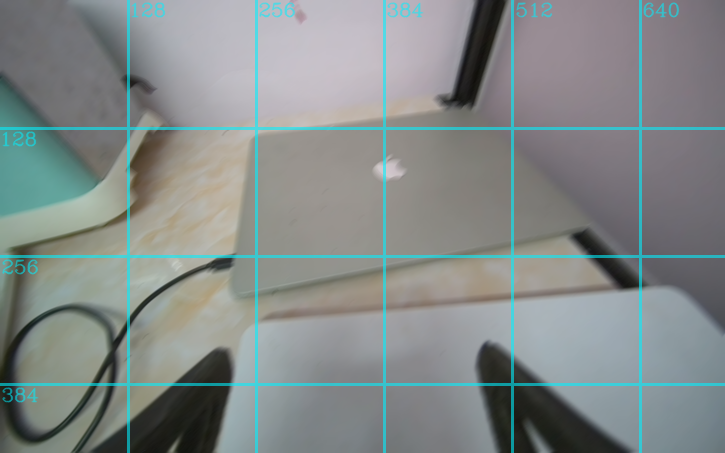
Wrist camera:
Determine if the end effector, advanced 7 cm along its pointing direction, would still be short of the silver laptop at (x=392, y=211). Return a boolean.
True
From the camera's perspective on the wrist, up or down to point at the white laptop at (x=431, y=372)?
Down
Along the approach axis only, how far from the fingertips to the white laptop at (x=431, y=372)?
About 3.9 cm
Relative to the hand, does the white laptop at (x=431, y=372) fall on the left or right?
Right
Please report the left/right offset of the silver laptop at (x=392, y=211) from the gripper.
Right by 3.5 cm
